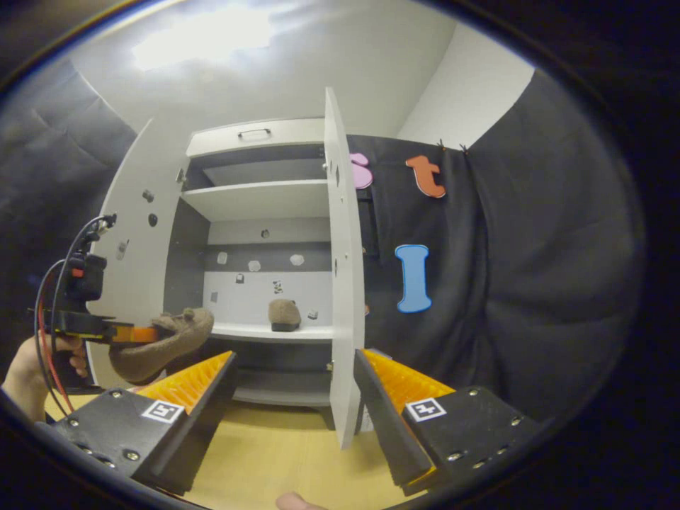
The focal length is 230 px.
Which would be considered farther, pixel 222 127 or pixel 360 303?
pixel 222 127

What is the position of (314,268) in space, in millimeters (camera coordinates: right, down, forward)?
(-91, 53, 801)

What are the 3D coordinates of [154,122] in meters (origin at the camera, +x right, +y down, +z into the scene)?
(-0.444, -0.403, 0.335)

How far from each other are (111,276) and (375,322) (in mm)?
859

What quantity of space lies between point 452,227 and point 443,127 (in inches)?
39.87

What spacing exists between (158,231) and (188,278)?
244 mm

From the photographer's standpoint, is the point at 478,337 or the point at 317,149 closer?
the point at 317,149

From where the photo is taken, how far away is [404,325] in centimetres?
86.4

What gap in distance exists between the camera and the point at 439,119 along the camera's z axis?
133.7 cm

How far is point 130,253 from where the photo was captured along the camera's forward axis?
33.8cm

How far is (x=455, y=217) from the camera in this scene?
38.12 inches

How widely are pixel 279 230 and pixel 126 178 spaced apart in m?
0.579

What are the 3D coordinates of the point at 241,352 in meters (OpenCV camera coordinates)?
(-0.355, 0.422, 0.725)

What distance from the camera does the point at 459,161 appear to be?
1058mm

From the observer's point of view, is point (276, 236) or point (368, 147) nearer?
point (276, 236)

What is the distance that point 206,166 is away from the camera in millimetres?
654

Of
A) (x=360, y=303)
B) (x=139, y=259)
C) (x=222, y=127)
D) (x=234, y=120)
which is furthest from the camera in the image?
(x=234, y=120)

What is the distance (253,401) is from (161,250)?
0.535 meters

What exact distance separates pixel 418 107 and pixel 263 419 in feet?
8.511

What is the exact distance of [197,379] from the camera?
3.48 inches

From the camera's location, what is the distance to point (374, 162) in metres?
0.995

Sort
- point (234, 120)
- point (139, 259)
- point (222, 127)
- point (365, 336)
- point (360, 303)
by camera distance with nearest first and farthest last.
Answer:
1. point (360, 303)
2. point (139, 259)
3. point (222, 127)
4. point (365, 336)
5. point (234, 120)

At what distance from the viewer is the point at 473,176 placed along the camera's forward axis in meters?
1.035
